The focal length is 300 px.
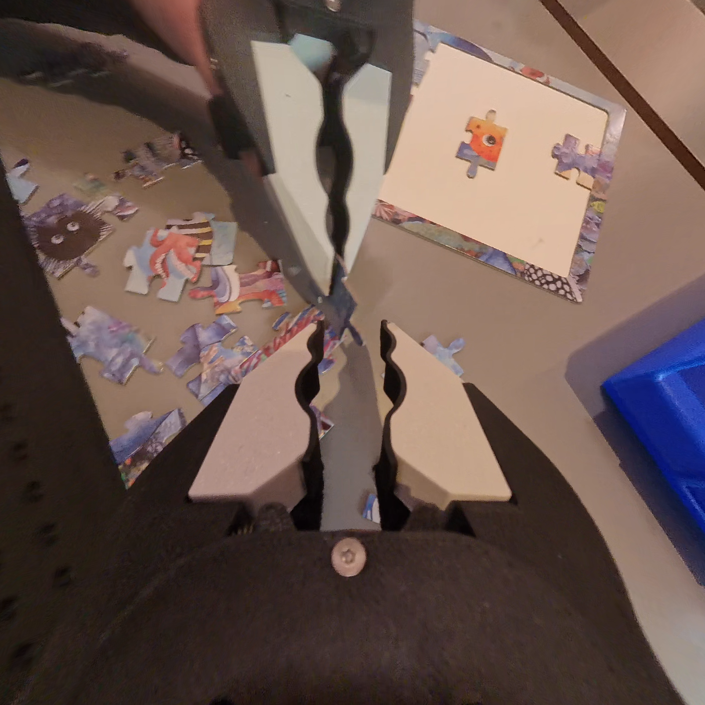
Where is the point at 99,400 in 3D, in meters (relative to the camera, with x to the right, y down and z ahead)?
(-0.150, 0.028, 0.176)

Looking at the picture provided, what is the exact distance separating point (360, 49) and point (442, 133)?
0.505 feet

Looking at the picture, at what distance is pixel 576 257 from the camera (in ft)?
0.759

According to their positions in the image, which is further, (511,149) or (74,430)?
(511,149)

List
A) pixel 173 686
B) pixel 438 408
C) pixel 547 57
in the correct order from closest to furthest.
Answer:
pixel 173 686, pixel 438 408, pixel 547 57

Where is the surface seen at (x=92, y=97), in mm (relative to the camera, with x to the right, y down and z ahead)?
(-197, -193, 224)

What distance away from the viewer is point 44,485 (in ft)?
0.480

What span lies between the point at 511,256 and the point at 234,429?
9.16 inches

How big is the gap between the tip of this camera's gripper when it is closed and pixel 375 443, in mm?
80

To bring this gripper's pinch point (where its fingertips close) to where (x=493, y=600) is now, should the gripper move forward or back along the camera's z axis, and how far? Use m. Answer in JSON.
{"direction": "back", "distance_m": 0.108}

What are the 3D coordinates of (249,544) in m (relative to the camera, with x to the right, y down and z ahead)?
(-0.018, 0.033, 0.051)

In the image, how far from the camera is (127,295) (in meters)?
0.192

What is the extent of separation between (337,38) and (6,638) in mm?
298

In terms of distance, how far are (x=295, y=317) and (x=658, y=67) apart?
17.42 inches

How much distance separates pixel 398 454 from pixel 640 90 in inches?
17.33

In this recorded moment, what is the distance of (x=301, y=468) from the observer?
0.069m

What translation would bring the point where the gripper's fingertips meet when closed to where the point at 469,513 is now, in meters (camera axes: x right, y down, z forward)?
(0.023, 0.047, -0.092)

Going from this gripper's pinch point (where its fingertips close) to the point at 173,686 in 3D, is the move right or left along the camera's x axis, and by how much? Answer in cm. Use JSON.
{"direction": "left", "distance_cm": 2.3}

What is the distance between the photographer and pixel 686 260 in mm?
241

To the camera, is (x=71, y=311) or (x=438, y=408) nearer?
(x=438, y=408)

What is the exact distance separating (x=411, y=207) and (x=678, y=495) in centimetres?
25.6

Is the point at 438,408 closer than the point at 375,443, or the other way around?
the point at 438,408

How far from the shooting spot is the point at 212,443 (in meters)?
0.073

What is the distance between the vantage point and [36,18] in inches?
7.81

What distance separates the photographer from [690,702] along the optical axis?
167 millimetres

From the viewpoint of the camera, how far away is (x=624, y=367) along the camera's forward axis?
21.3cm

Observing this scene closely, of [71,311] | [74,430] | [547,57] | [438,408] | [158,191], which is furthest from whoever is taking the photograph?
[547,57]
